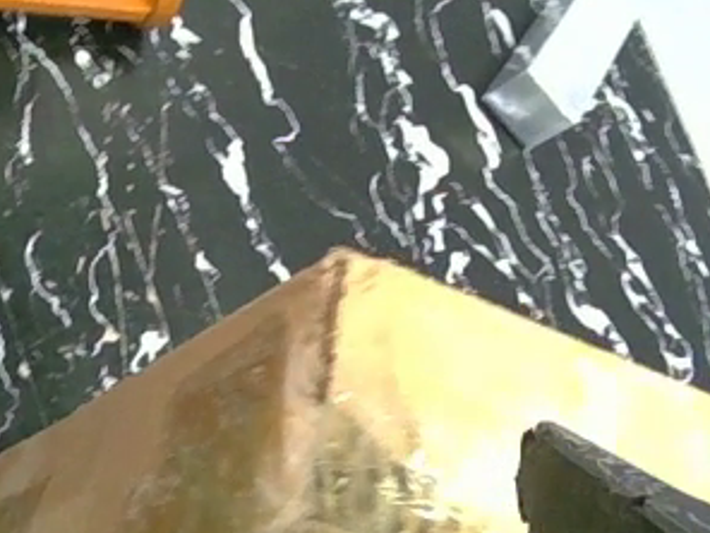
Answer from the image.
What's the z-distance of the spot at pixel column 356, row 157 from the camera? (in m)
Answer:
0.490
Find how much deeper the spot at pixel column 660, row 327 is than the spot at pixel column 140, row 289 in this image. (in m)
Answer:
0.211
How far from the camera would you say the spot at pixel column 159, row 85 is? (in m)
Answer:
0.429
